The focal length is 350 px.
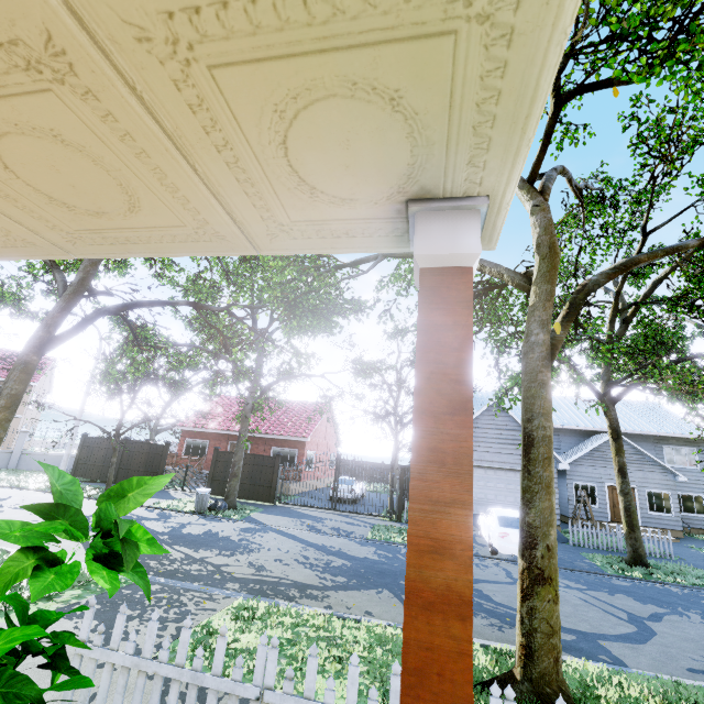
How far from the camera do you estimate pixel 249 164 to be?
1.08 meters

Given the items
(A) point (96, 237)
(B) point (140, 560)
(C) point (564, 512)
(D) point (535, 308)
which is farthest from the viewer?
(C) point (564, 512)

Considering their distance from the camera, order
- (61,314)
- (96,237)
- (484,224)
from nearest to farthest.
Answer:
(484,224), (96,237), (61,314)

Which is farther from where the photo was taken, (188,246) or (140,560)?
(140,560)

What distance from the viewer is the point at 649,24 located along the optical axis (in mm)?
5422

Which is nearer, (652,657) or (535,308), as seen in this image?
(535,308)

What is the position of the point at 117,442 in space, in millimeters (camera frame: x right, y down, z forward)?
(-11092, 4286, 16625)

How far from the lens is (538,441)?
5395 millimetres

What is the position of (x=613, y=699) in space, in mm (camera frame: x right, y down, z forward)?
(3566, 4737, 4805)

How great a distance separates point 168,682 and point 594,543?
17.8 m

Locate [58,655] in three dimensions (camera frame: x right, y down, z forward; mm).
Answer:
(-1575, 1629, 1892)

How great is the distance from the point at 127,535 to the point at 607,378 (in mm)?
17496

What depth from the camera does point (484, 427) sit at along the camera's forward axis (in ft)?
64.3

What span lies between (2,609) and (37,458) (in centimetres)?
2387

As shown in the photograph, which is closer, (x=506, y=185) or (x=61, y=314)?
(x=506, y=185)

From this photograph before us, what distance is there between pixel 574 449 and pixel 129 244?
2932 cm

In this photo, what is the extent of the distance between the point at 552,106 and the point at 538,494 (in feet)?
23.0

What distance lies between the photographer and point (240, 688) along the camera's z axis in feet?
10.3

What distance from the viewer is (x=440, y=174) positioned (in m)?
1.04

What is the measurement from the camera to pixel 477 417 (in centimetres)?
1983

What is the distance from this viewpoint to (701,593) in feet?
35.7

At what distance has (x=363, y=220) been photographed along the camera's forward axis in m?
1.28

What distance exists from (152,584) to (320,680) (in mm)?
4720
